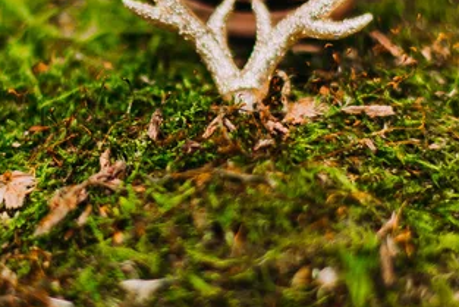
distance camera the dried leaf fragment @ (81, 193)
I need it in centimetres.
About 28.5cm
In this picture, how far from the camera is the glitter antler @ (267, 31)? I need it in centimetres.
About 30.8cm
